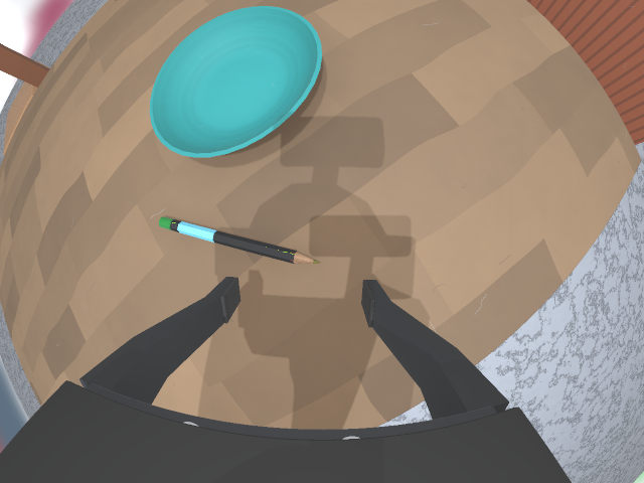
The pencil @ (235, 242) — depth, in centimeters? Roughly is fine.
~17 cm
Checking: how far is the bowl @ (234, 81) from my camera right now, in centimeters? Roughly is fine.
~18 cm
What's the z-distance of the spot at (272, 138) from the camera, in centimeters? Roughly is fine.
~18 cm
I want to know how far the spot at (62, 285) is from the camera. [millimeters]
~210 mm
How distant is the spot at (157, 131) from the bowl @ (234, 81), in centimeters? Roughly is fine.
~7 cm
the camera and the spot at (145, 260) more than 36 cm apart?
nope
